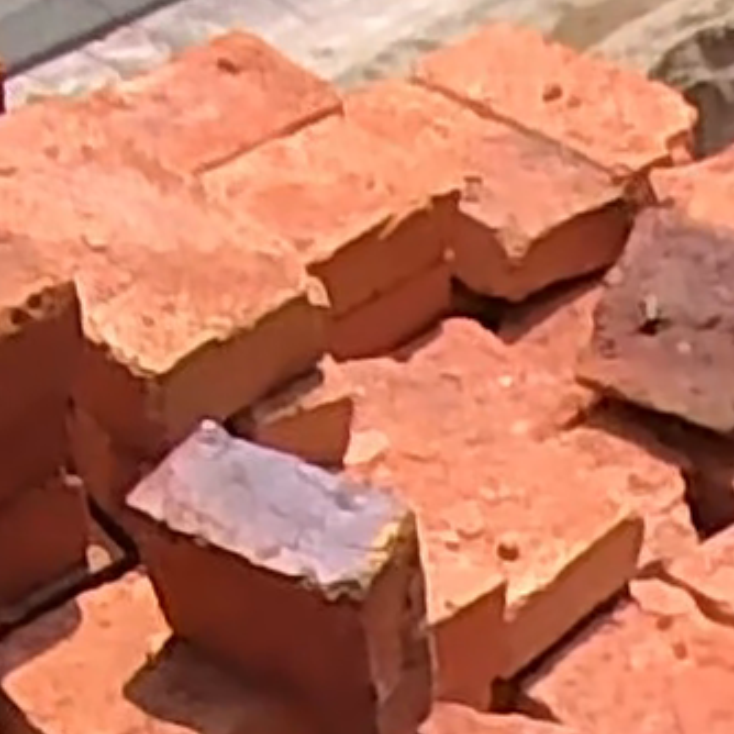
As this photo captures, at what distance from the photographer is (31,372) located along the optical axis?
0.596 metres

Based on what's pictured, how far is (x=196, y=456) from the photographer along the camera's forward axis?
0.597m

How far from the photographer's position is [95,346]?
25.35 inches

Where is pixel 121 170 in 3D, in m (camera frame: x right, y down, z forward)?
(-0.106, -0.085, 0.724)

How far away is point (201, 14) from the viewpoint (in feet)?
7.732

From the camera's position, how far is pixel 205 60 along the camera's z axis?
37.63 inches

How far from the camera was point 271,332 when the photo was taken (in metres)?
0.669

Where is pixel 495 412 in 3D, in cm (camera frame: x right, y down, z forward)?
(6.6, 2.4, 88.4)

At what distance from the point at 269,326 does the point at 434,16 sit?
176.2cm

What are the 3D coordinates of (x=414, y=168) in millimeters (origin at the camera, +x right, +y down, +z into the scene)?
(24, -106, 914)

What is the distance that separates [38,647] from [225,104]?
395 millimetres

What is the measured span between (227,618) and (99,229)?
18.3 cm

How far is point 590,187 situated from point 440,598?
0.364 meters

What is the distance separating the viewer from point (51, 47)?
7.344 feet

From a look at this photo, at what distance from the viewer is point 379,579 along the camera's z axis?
0.556 m

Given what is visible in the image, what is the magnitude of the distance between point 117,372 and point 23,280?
7.4 centimetres

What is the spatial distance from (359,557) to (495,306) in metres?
0.417

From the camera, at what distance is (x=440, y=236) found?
2.982 feet
